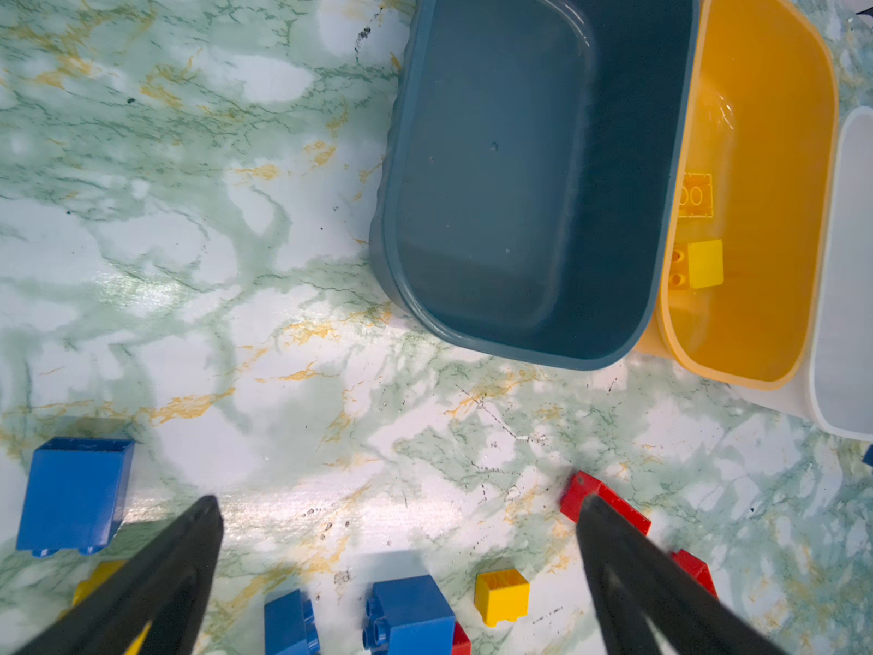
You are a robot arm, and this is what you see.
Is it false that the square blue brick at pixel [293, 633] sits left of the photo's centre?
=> no
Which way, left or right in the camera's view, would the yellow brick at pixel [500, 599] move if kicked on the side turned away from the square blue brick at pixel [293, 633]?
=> left
